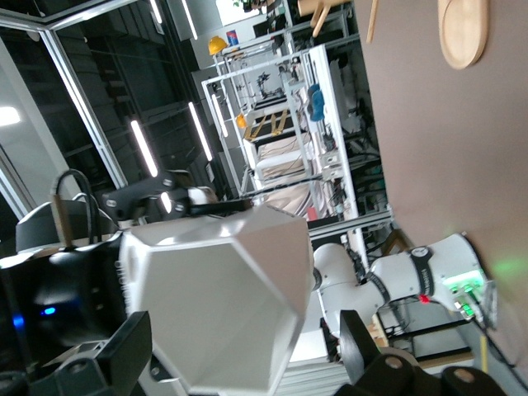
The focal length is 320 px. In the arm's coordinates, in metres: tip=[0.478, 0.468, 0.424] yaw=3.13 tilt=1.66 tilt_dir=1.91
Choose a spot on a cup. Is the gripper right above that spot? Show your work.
Cup: at (214, 304)
Where the gripper would land: (288, 306)
Offset right in the picture ≈ 0.002 m
Offset up in the picture ≈ -0.014 m
Picture right, in the arm's axes = (cos(yaw), sin(yaw)) = (cos(3.13), sin(3.13)) = (-1.000, 0.012)
Picture up, in the arm's axes = (-sin(yaw), cos(yaw)) = (-0.012, -1.000)
Move = offset right × picture right + offset up × picture up = 0.002 × (-1.000, 0.012) + (-0.014) × (-0.012, -1.000) = (-0.002, 0.014) m
New position = tip + move = (0.478, 0.468) + (-0.002, 0.014) = (0.476, 0.482) m
Length of the move = √((-0.002)² + 0.014²) = 0.014 m
Lined up (within 0.02 m)? 0.014 < 0.02, so yes
